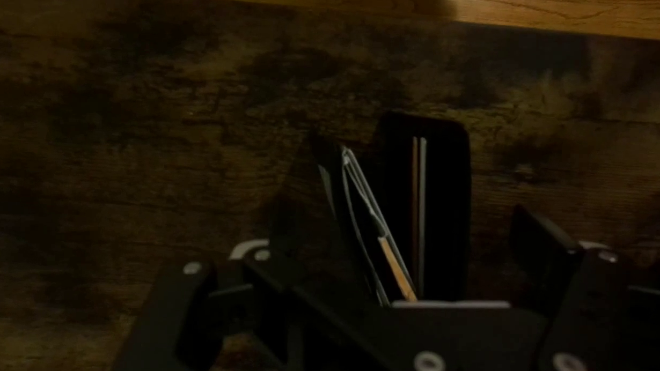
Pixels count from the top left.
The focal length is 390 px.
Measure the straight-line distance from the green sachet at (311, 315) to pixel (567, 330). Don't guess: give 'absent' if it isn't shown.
absent
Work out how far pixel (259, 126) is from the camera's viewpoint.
Roughly 249 millimeters.
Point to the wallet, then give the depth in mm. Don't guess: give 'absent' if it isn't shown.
(448, 205), 252 millimeters
